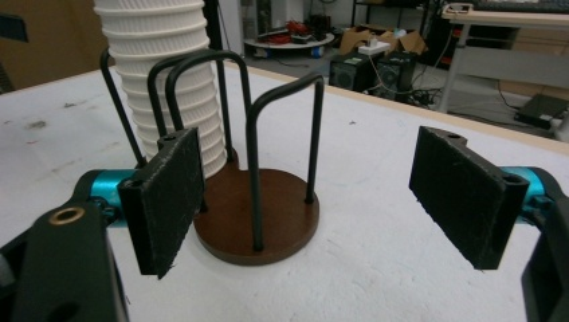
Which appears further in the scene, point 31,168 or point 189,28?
point 31,168

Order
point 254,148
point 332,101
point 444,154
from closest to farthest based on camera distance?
point 444,154
point 254,148
point 332,101

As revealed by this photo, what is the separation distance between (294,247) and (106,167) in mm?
238

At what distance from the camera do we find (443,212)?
0.301 ft

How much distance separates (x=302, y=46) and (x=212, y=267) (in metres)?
2.88

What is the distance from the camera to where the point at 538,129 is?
5.360 feet

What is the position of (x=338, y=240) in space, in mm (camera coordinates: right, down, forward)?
(43, 64, 232)

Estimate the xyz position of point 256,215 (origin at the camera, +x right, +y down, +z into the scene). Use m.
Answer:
(-0.018, 0.036, 0.192)

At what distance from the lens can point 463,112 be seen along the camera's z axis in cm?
186.0

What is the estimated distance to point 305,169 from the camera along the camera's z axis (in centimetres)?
31.0

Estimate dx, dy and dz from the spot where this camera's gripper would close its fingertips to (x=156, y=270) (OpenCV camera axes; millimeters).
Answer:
(-43, 23, -35)

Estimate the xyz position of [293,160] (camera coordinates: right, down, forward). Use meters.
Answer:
(0.010, 0.000, 0.326)

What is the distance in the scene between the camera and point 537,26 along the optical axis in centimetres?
105.6

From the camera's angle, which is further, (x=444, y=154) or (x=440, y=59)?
(x=440, y=59)

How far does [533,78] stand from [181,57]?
1909 mm

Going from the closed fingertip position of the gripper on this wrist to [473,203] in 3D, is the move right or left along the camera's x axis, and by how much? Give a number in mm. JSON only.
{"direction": "right", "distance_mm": 41}

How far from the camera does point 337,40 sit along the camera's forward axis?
3215 millimetres

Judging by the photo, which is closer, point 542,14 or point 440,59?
point 542,14

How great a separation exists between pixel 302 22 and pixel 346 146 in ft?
10.32

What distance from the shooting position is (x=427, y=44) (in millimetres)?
2615

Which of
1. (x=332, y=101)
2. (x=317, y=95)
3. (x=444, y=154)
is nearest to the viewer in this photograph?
(x=444, y=154)

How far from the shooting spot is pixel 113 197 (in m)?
0.08

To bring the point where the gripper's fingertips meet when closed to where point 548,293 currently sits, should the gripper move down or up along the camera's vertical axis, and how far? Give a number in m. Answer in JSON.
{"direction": "down", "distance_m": 0.021}

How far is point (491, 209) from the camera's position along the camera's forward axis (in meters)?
0.07

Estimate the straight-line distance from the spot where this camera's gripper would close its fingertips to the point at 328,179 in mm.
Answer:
188

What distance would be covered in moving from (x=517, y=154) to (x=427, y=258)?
20.5 centimetres

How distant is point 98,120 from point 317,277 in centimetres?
38.7
